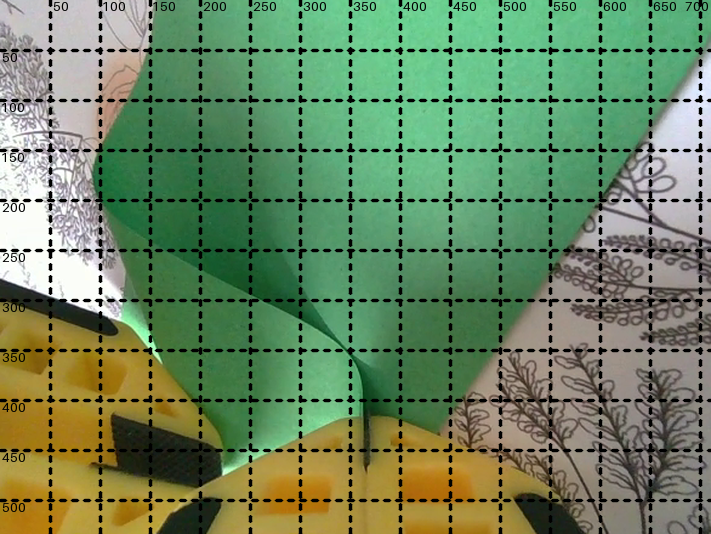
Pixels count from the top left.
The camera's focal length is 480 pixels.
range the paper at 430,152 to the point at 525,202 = 0.7in
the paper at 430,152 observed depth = 2.9in
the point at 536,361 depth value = 2.9in
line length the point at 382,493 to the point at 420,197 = 1.8in
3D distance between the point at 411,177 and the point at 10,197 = 6.9in
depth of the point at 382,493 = 2.5in
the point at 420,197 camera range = 3.0in
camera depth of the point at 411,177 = 3.0in
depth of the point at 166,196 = 4.6in
